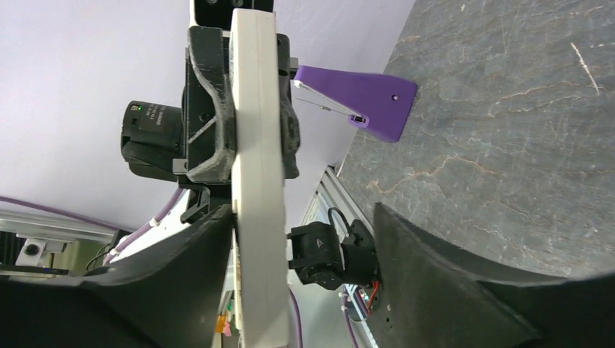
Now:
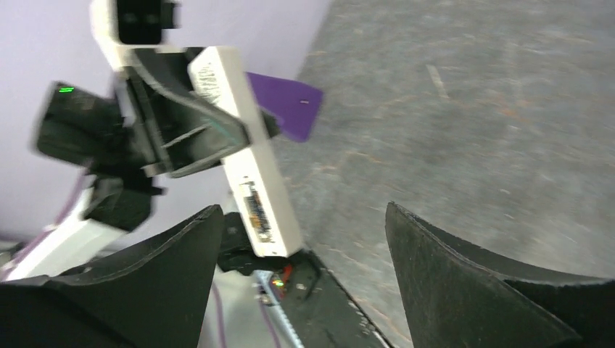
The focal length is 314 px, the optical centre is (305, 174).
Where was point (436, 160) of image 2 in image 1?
[577, 175]
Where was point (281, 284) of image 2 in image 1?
[367, 299]
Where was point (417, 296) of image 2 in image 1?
on the gripper
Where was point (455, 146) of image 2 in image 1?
[611, 156]
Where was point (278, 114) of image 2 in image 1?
[361, 111]
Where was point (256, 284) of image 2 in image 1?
[342, 294]
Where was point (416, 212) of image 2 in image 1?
[544, 242]
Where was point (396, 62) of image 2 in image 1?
[515, 43]
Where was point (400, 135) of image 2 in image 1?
[521, 139]
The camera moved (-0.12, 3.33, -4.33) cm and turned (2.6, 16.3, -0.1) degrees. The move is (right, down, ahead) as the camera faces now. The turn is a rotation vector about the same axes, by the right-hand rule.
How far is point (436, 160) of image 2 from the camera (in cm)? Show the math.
In image 1: (577, 175)
Lens distortion: small
With the camera's turn undone = (577, 175) rotated by (-2.6, -16.3, 0.1) degrees = (449, 188)
Disparity in y = 188 - 160 = 28 px
Pixels from centre = 188 - 174 = 14 px
Depth = (focal length * move down - pixels from centre * move ahead) / disparity = (314 * 3.33 - 14 * (-4.33)) / 28 = (1045.62 - (-60.62)) / 28 = 1106.24 / 28 = 39.5 cm
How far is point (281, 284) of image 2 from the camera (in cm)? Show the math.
In image 1: (367, 299)
Lens distortion: small
With the camera's turn undone = (367, 299) rotated by (-2.6, -16.3, 0.1) degrees = (277, 314)
Disparity in y = 314 - 284 = 30 px
Pixels from centre = 314 - 174 = 140 px
Depth = (focal length * move down - pixels from centre * move ahead) / disparity = (314 * 3.33 - 140 * (-4.33)) / 30 = (1045.62 - (-606.2)) / 30 = 1651.82 / 30 = 55.1 cm
